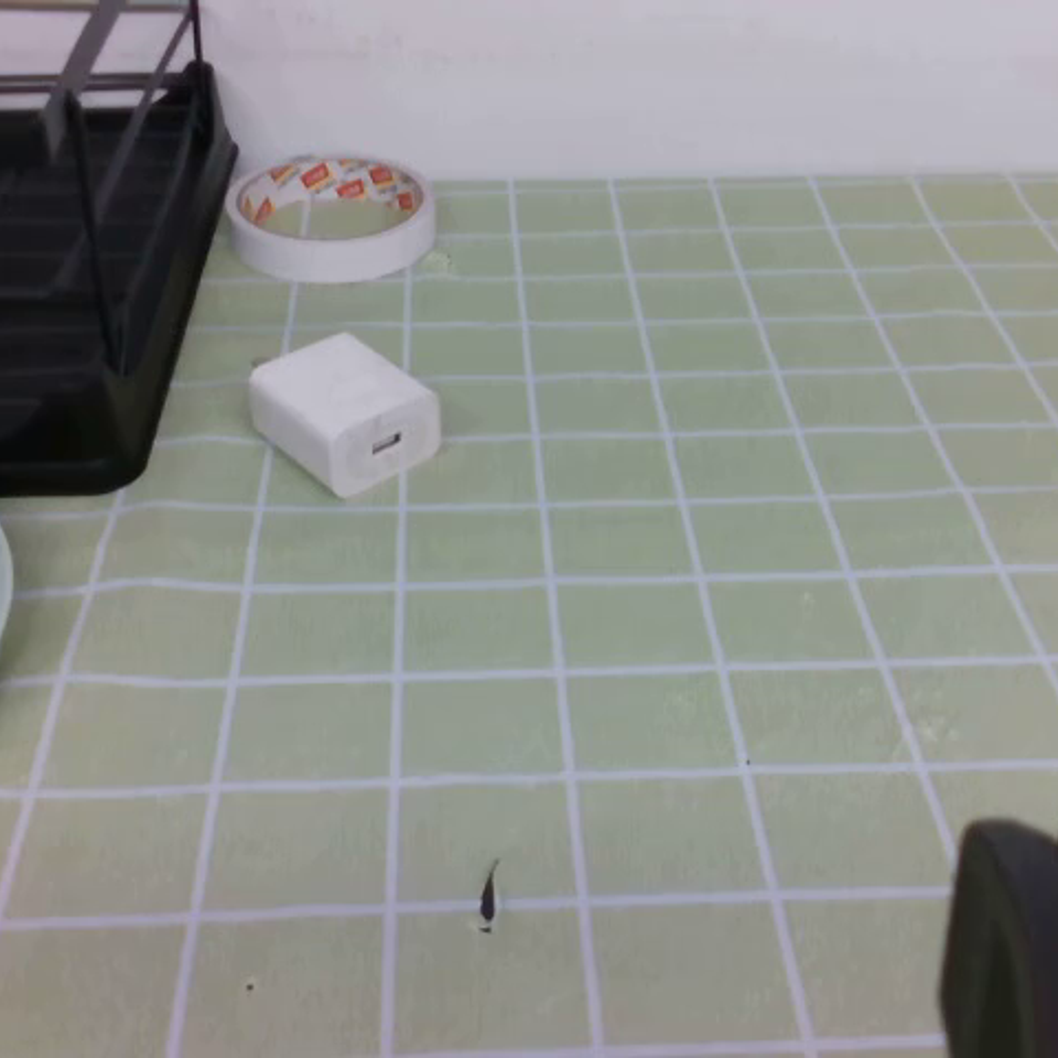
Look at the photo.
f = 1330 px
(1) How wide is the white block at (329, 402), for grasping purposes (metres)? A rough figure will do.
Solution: 0.06 metres
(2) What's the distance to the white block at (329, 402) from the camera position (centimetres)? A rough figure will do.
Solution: 45 centimetres
